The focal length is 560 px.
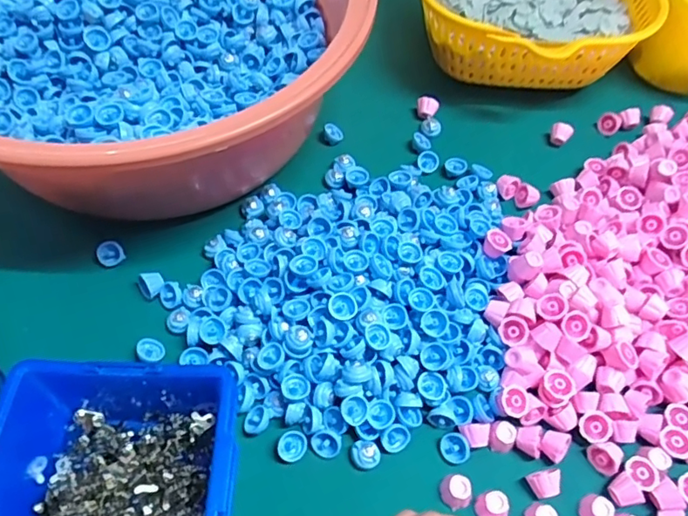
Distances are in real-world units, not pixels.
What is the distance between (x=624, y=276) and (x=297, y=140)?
28.6 centimetres

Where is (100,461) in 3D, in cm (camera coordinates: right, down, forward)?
(-14.2, 11.9, 32.3)

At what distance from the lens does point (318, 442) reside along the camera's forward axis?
0.361 meters

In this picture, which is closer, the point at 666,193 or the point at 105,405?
the point at 105,405

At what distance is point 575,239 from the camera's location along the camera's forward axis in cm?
43.1

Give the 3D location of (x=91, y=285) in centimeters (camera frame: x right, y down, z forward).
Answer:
(-20.5, 2.3, 45.6)

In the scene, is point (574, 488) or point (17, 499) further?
point (574, 488)

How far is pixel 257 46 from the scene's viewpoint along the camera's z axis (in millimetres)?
500

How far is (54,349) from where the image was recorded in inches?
16.91

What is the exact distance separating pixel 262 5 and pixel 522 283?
1.086 feet

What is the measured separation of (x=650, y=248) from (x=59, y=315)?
1.518 ft

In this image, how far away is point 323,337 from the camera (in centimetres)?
37.2

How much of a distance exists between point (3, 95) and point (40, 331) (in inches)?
7.53

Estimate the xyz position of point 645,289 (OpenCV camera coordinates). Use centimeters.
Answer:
(22.8, 2.4, 41.5)

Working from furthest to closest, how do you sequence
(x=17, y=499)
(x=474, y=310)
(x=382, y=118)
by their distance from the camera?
1. (x=382, y=118)
2. (x=474, y=310)
3. (x=17, y=499)

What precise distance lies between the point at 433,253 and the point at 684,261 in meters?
0.190

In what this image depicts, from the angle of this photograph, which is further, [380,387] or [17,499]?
[380,387]

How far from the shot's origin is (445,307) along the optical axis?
0.391 m

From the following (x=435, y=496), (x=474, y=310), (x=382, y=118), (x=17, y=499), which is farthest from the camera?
(x=382, y=118)

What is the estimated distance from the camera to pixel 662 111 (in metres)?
0.527

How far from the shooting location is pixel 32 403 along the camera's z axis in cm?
31.4

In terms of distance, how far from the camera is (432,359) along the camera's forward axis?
1.228 feet

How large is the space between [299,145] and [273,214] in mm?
81
